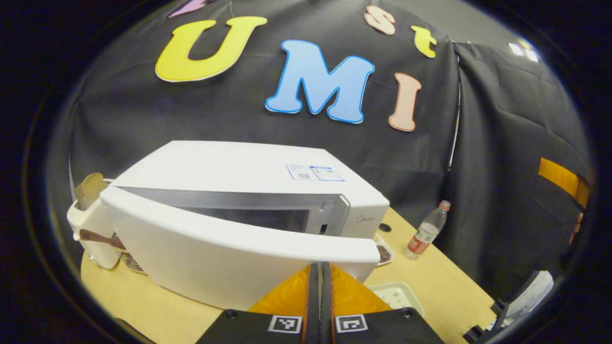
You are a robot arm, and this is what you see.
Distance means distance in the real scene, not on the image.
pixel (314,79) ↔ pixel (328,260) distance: 23.3 in
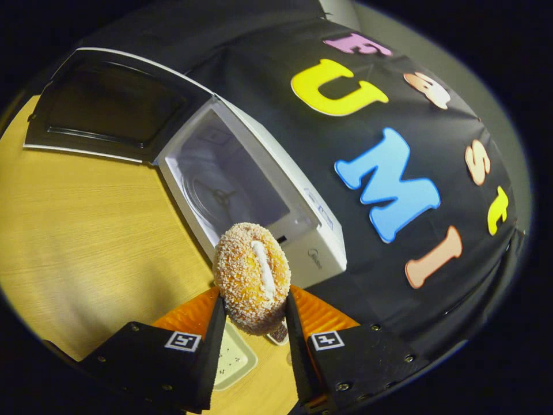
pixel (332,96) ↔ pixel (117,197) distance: 27.0 in
